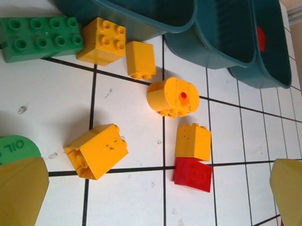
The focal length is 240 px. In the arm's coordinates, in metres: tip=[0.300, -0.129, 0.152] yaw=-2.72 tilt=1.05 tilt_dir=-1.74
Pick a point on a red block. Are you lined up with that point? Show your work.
Red block: pixel (192, 174)
Where the gripper would land if lowered straight down: (35, 167)
Offset right in the picture ≈ 0.172 m
Offset up in the picture ≈ -0.008 m
Picture right, in the arm's axes = (cos(yaw), sin(yaw)) = (cos(-2.72), sin(-2.72)) = (-0.912, -0.409)
Picture up, in the arm's axes = (-sin(yaw), cos(yaw)) = (0.409, -0.912)
Move = offset right * picture right + offset up * picture up = 0.172 * (-0.912, -0.409) + (-0.008) * (0.409, -0.912) = (-0.160, -0.063) m
Target = tip + move = (0.300, -0.129) + (-0.160, -0.063) = (0.140, -0.192) m
Distance to move = sqrt((-0.160)^2 + (-0.063)^2) = 0.172 m
Lined up (within 0.02 m)? 0.172 >= 0.02, so no
